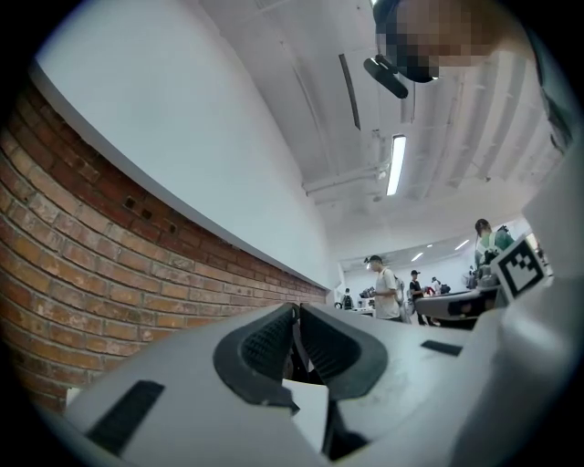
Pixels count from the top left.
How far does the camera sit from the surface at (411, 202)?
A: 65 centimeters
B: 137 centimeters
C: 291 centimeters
C
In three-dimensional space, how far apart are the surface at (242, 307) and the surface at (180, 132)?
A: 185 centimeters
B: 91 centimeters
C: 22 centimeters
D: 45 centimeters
B
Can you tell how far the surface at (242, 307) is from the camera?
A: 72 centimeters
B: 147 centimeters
A
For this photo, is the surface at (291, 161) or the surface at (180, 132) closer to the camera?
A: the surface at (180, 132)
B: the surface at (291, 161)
A
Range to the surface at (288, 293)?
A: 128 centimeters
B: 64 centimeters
A
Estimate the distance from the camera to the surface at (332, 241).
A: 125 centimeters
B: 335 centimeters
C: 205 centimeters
B
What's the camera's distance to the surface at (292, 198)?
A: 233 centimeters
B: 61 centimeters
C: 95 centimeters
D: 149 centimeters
D
